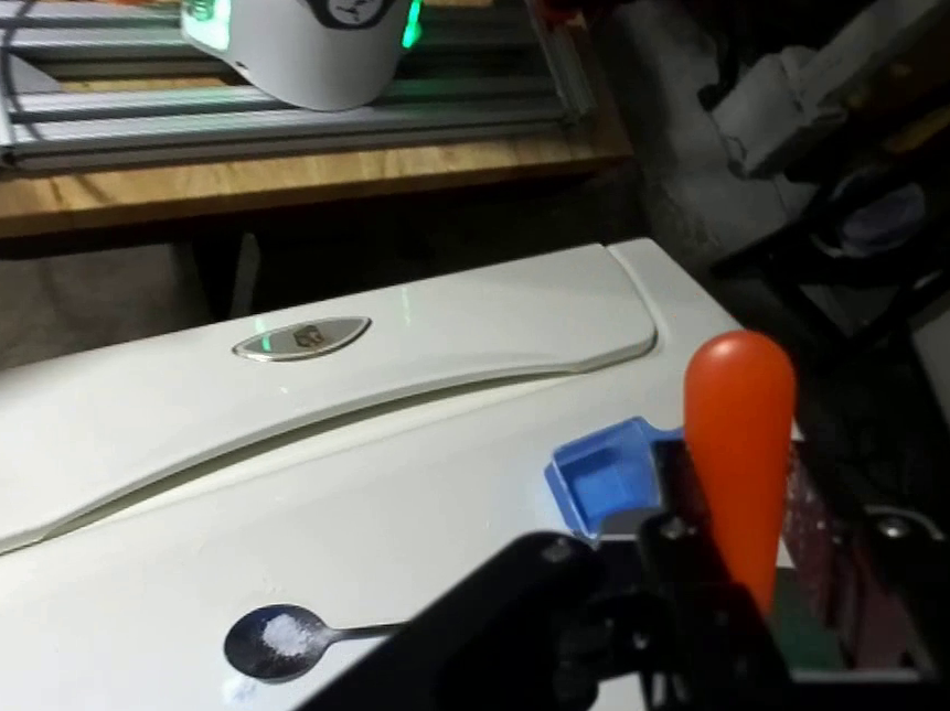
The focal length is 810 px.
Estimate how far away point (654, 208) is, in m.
1.85
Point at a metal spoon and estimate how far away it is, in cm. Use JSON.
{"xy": [281, 637], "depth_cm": 45.2}
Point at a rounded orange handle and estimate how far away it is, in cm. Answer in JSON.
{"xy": [737, 370], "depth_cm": 15.4}
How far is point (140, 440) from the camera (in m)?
0.48
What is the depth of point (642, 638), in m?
0.12
